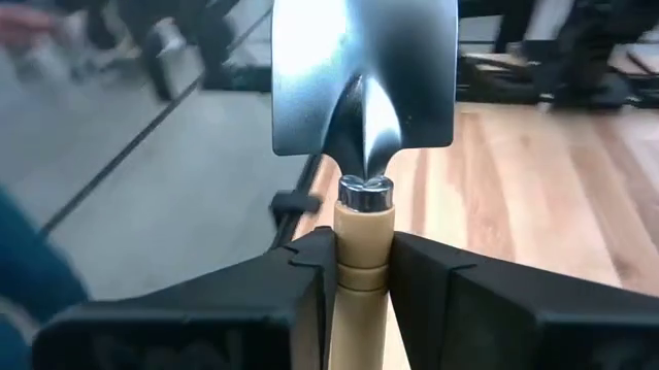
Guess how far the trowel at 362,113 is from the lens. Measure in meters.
0.091 m
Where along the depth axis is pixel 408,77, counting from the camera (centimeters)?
9.3 cm
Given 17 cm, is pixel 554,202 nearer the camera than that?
no
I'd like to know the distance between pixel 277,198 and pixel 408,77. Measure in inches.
13.2 in
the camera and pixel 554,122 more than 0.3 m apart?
yes
